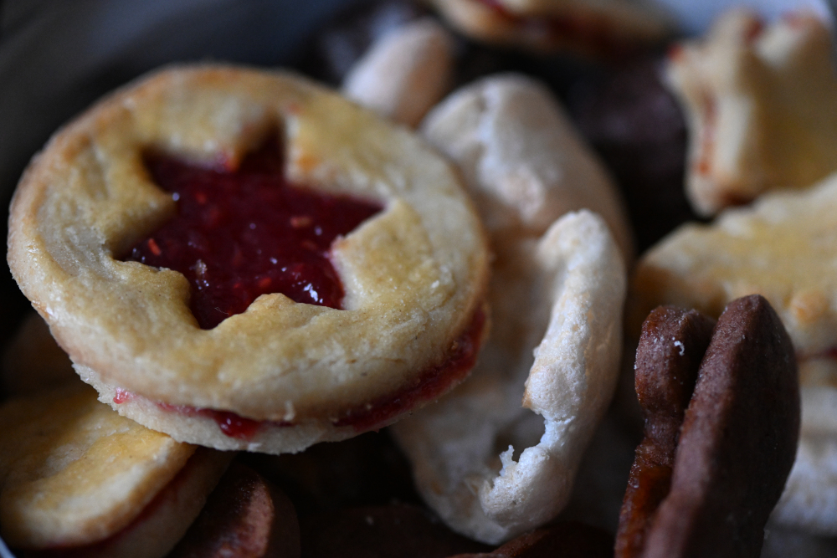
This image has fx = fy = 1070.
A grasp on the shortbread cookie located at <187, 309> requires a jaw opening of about 4.9 centimetres.
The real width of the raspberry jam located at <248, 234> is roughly 2.5 centimetres.
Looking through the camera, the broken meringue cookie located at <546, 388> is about 10.4 centimetres away.
